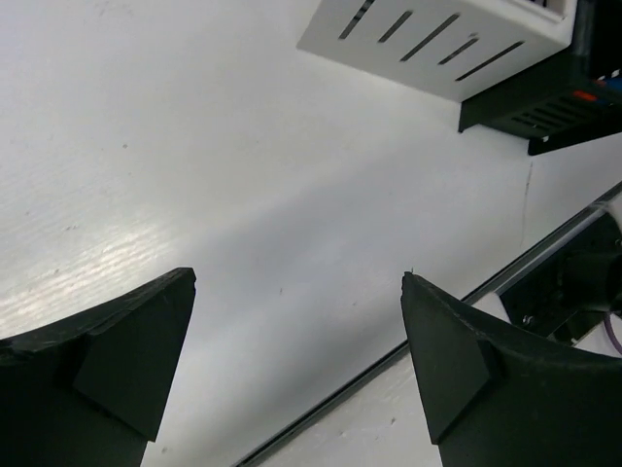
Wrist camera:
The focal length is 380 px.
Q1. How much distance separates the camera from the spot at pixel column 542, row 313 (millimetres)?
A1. I'd say 429 mm.

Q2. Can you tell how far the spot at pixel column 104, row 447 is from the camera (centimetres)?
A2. Its depth is about 8.8 cm.

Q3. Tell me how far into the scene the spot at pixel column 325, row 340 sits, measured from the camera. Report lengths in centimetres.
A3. I'd say 35.8 cm.

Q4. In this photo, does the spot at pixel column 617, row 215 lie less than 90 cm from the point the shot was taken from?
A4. Yes

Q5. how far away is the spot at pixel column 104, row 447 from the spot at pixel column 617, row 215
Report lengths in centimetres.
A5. Around 58.3 cm.

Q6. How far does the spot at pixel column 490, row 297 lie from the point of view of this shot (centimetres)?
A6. It's roughly 41.0 cm from the lens.

